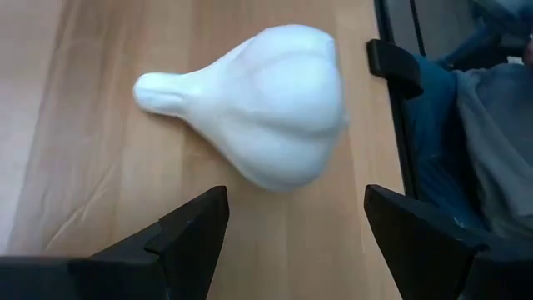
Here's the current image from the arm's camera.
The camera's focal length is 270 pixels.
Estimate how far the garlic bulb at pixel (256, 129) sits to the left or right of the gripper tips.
14 millimetres left
